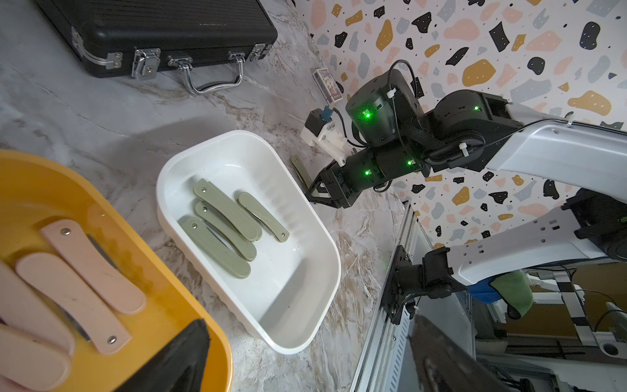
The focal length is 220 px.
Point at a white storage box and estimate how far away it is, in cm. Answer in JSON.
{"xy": [279, 301], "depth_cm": 31.3}
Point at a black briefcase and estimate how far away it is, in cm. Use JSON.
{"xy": [136, 38], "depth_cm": 22.5}
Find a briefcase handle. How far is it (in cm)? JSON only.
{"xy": [181, 63], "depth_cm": 28.5}
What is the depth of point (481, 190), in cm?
66.2
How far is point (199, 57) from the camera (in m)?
0.31
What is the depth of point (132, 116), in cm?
25.5
